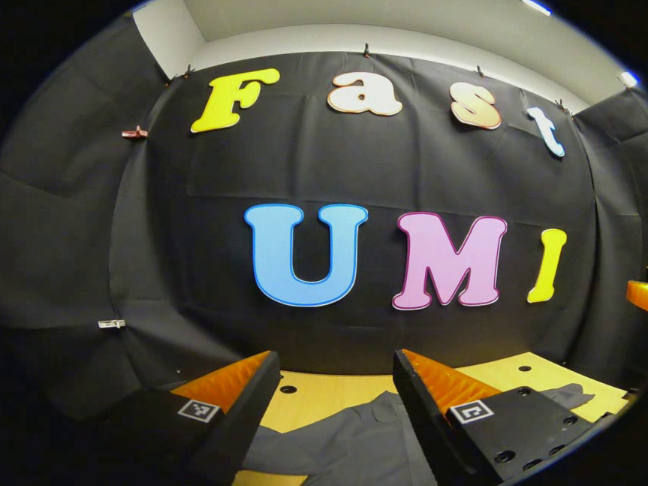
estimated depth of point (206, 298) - 26.3 inches
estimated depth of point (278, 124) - 25.2 inches
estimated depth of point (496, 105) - 22.9 inches
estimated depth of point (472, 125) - 23.7 inches
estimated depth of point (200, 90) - 25.5 inches
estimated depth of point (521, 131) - 22.2 inches
